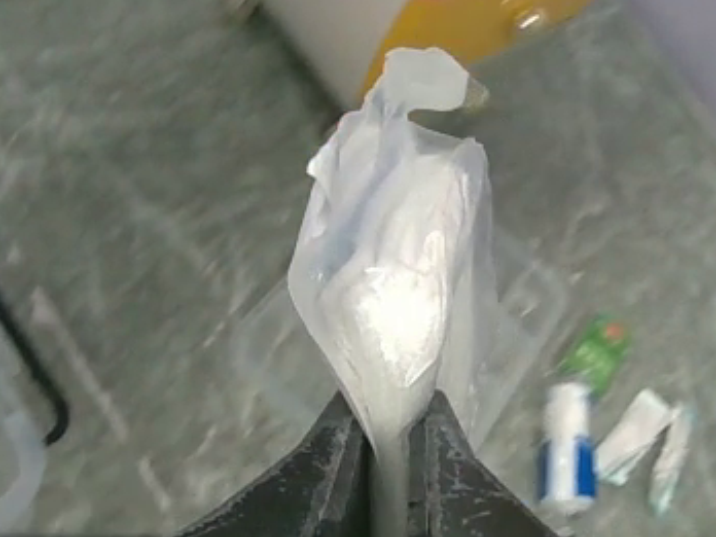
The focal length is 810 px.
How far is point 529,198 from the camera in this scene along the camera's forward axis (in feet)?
2.052

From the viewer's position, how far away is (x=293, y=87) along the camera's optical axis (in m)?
0.594

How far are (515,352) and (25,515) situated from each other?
0.317m

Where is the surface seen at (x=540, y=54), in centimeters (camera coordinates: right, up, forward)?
(16.1, 18.9, 70.9)

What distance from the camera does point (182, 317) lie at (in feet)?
1.594

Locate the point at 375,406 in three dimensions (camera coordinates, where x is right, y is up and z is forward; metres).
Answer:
(0.003, -0.021, 0.120)

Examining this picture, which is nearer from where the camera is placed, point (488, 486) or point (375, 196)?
point (488, 486)

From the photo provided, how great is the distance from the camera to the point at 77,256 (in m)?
0.482

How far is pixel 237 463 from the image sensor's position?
0.102 metres

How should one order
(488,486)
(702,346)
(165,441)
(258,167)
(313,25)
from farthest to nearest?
(702,346), (258,167), (313,25), (165,441), (488,486)

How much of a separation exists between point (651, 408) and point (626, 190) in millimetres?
198

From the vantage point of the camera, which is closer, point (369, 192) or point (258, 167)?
point (369, 192)

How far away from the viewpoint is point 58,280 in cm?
47.2

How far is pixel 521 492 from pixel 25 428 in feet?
1.284

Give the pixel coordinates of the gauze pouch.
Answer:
(394, 272)

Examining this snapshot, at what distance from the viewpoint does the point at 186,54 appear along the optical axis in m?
0.574

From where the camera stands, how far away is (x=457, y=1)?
1.450 feet

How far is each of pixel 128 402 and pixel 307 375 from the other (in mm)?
105
